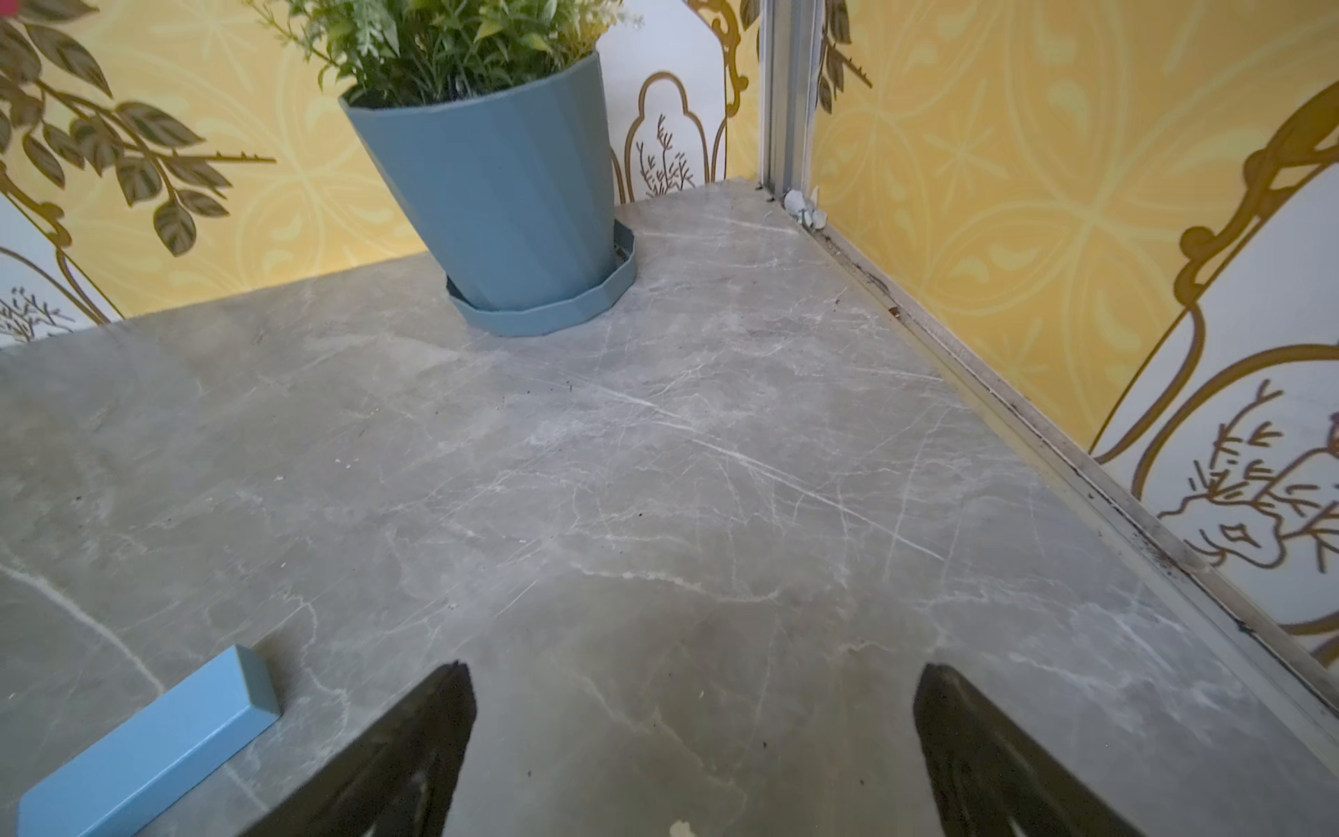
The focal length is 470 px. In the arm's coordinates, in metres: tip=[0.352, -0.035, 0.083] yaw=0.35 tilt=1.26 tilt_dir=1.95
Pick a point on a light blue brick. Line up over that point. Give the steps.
Light blue brick: pixel (152, 754)
Where the gripper would land: (708, 779)
Error right in the image ≈ -0.182 m
Error up in the image ≈ 0.006 m
Image right, in the arm's axes = (cos(yaw), sin(yaw)) = (cos(0.35), sin(0.35)) = (0.939, 0.343)
Image up, in the arm's axes = (-sin(yaw), cos(yaw)) = (-0.343, 0.939)
Move = error right × image right + error up × image up = -0.182 × (0.939, 0.343) + 0.006 × (-0.343, 0.939) = (-0.173, -0.057) m
New position = tip + move = (0.352, -0.035) + (-0.173, -0.057) = (0.179, -0.092) m
Length of the move = √((-0.173)² + (-0.057)²) = 0.182 m
Lined up before moving (within 0.02 m)? 0.182 ≥ 0.02, so no
